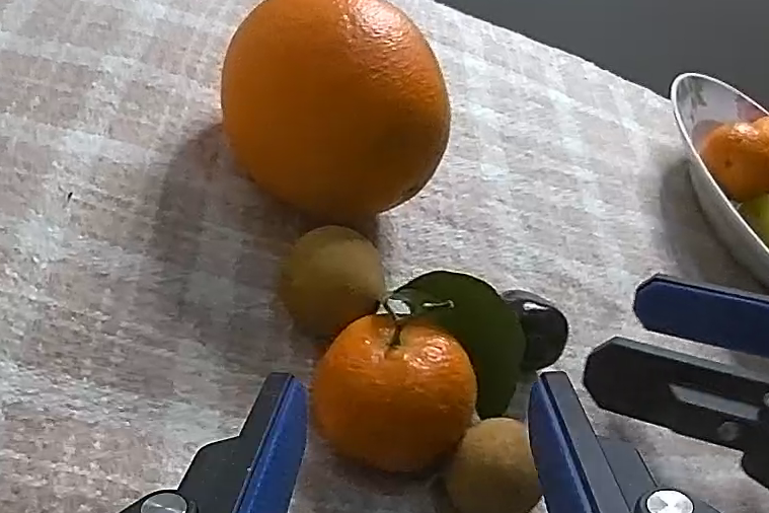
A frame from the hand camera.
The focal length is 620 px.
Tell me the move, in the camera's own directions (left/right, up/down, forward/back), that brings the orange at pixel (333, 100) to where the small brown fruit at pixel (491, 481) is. Right 38 millimeters, then down 89 millimeters, then back 22 millimeters
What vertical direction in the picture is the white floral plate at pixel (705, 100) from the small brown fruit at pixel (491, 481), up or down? Up
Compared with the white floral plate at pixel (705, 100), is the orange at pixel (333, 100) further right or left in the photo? Left
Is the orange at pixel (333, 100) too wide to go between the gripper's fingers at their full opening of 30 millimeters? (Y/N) Y
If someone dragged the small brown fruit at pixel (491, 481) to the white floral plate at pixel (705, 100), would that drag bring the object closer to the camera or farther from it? Farther
